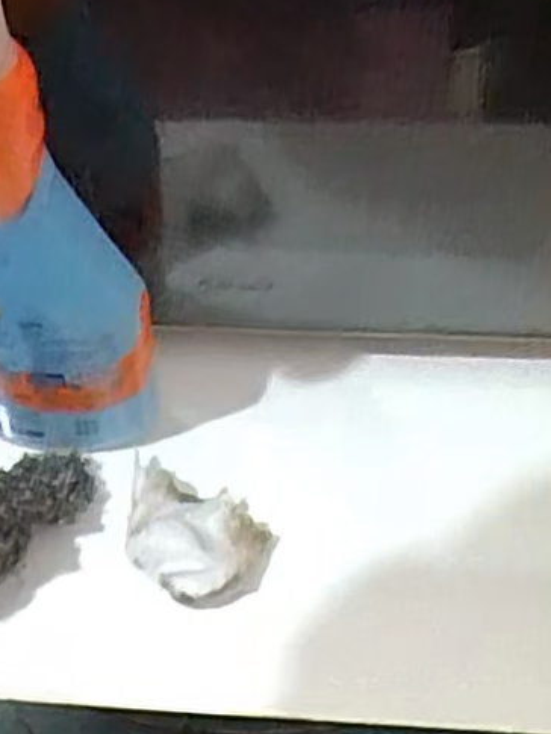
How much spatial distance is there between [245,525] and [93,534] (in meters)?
0.069

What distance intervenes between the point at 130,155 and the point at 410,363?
174 mm

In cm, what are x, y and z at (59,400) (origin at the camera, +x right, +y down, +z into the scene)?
(-9.1, 1.4, 40.9)

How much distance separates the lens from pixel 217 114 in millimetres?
628

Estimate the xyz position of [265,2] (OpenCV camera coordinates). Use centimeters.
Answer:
(-0.4, -14.2, 39.4)

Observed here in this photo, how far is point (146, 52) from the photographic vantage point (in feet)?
1.297

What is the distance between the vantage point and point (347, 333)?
483mm

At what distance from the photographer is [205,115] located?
0.618m

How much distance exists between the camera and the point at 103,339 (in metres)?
0.379

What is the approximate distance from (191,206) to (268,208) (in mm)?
44

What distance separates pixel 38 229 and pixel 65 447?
5.45 inches

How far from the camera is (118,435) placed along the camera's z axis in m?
0.450

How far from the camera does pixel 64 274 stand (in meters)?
0.352

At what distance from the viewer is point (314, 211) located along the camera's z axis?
0.560m

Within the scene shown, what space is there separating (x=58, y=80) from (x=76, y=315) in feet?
0.439

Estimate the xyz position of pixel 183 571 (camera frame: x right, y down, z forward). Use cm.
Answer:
(-3.8, 8.5, 40.2)

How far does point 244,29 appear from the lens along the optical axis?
1.435 ft
